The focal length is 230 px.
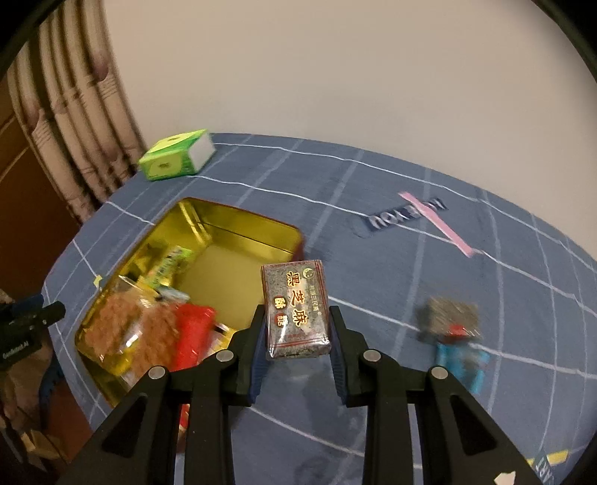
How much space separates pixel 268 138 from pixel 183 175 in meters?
0.193

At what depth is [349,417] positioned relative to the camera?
0.150 metres

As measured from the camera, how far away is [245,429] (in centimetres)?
14.8

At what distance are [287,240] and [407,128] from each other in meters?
0.293

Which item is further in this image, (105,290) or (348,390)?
(105,290)

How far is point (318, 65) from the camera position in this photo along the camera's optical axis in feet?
0.992

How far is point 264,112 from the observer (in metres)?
0.423

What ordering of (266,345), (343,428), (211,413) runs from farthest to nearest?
(343,428) > (266,345) > (211,413)

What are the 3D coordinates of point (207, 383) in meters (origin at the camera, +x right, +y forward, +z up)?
(-0.029, 0.063, -0.043)

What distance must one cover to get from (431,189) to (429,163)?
0.237 feet

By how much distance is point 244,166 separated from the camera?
1.253 feet

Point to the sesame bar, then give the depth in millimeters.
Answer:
[297, 310], 109 millimeters

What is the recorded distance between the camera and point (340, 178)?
13.14 inches

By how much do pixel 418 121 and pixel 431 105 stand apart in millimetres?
40

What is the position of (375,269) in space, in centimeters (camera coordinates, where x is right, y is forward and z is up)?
(8.4, 23.5, -1.7)

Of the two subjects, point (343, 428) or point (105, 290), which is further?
point (105, 290)

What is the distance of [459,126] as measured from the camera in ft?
0.866

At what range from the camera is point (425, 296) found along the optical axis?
8.17 inches
